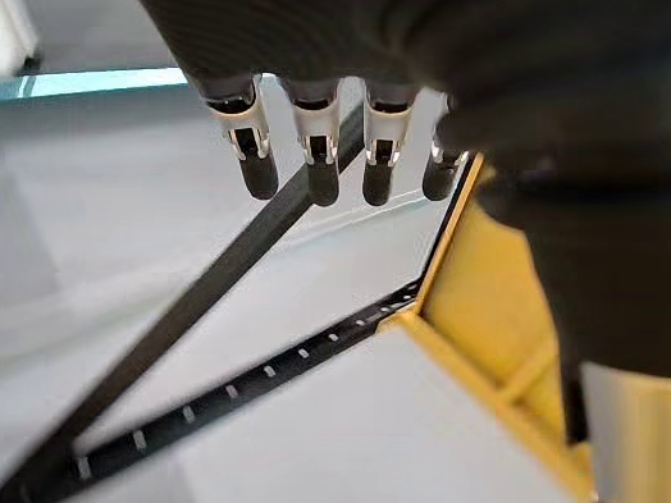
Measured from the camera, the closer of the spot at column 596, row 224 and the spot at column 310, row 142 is the spot at column 596, row 224.
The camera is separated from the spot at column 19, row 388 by 28.7 inches.
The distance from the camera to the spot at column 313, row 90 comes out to 4.1 inches.
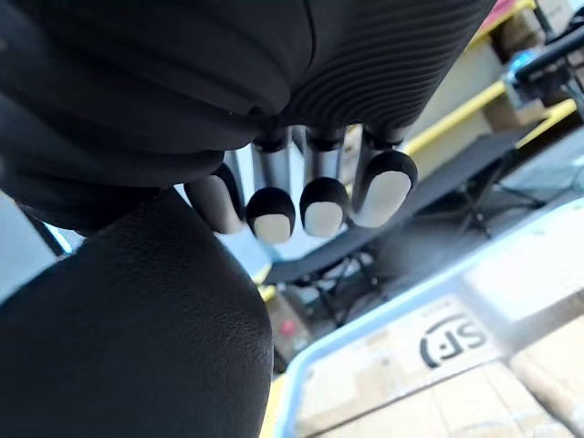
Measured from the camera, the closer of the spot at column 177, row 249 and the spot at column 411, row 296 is the spot at column 177, row 249.
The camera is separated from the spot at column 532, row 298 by 11.5 inches.
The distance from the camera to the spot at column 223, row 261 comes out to 3.4 inches.
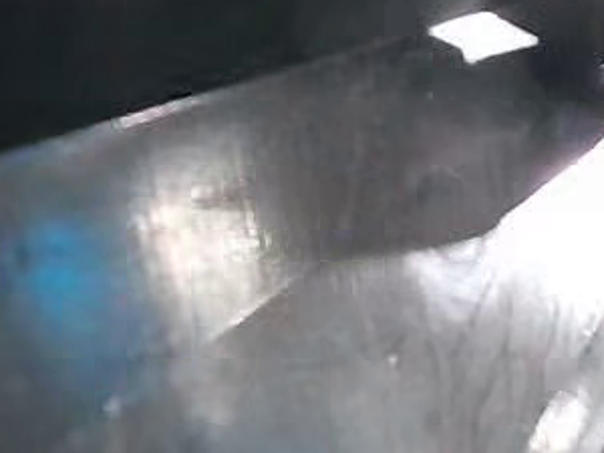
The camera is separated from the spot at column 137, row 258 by 3.0 inches.
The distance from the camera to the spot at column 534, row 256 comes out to 3.5 inches.
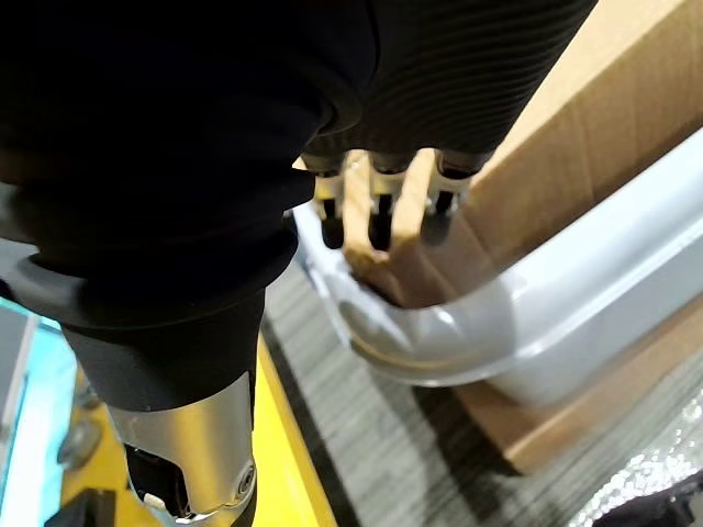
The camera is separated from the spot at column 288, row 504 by 16.4 inches.
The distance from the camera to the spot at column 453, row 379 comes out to 5.8 inches.
